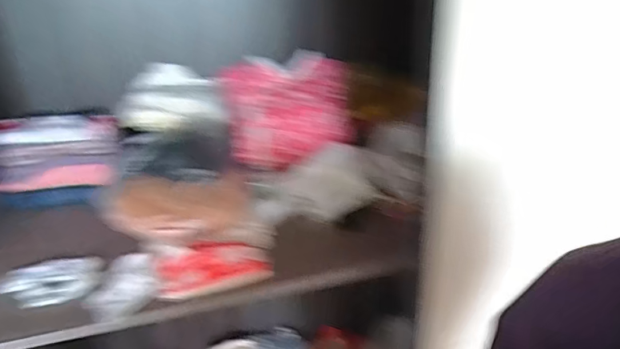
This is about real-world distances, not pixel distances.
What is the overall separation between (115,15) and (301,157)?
844 millimetres

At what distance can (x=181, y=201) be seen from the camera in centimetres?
88.9

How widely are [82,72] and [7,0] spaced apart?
296 mm

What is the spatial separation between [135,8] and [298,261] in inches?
40.48

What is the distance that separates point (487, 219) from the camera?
0.618 meters

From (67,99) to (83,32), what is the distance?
0.215 metres

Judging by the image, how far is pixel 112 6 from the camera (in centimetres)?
135.0

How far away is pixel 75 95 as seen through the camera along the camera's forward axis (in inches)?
54.57

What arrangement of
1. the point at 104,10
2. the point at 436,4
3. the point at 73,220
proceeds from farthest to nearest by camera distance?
the point at 104,10 → the point at 73,220 → the point at 436,4

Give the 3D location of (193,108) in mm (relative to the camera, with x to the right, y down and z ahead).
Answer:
(-319, -178, 1188)

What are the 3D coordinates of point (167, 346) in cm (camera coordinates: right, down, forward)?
(-56.4, 67.9, 172.2)

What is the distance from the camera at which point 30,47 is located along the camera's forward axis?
119.8 centimetres

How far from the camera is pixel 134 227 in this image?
2.677 feet

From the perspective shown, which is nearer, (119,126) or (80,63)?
(119,126)

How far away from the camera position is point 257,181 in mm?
956

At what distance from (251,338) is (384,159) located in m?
1.122

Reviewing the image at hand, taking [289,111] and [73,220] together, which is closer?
[73,220]

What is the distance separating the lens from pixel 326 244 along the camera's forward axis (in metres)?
0.908

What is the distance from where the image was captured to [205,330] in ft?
5.673

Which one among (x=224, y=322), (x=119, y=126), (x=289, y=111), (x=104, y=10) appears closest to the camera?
(x=289, y=111)

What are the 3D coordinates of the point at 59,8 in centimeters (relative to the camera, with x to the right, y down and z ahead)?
(-70.4, -46.7, 122.6)

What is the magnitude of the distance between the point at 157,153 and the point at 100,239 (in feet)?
0.840

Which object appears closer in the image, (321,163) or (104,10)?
(321,163)
